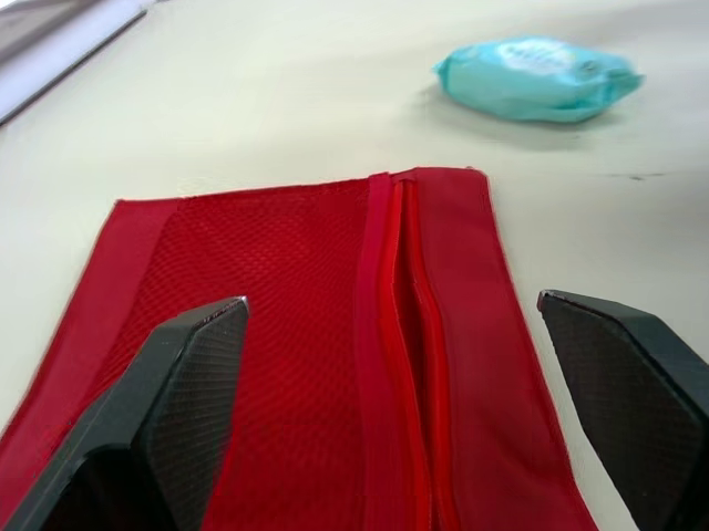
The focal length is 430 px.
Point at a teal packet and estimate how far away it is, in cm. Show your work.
Position in the image: (525, 77)
Edges: (437, 74), (641, 83)
Size in the image = sqrt((641 - 437)^2 + (83 - 74)^2) = 204 px
Actual size: about 10.0 cm
Depth = focal length * actual size / size in the image = 430 * 10.0 / 204 = 21.1 cm
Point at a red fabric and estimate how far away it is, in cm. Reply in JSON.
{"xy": [394, 409], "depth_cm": 12.4}
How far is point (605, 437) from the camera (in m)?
0.077
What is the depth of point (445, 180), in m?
0.188
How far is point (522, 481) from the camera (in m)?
0.107
